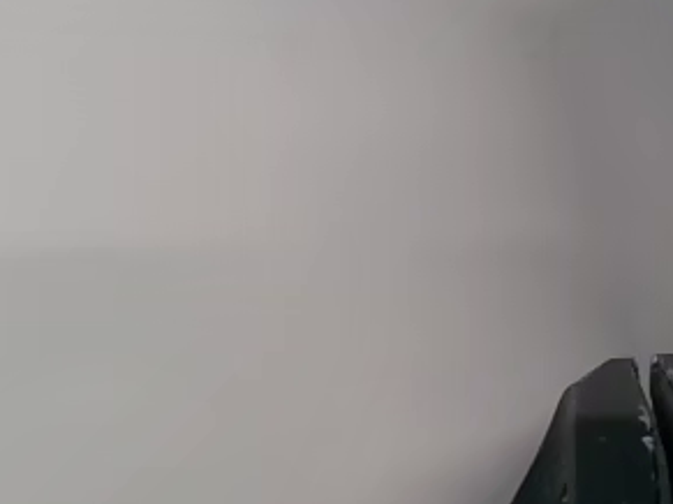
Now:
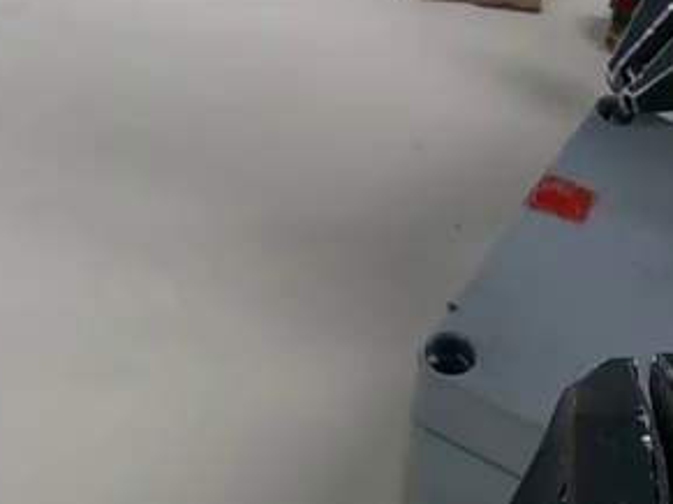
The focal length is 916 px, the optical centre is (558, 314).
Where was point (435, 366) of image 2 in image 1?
moved
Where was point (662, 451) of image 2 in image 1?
on the gripper
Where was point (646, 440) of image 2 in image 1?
on the gripper
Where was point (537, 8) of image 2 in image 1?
out of view
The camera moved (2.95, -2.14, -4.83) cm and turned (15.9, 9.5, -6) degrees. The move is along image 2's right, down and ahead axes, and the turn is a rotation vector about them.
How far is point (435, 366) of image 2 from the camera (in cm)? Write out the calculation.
Same point in image 1: it moved, so can't triangulate
Depth ≈ 13.3 cm
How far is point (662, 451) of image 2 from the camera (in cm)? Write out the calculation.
Same point in image 1: it moves with the camera, so can't triangulate
Depth ≈ 7.4 cm
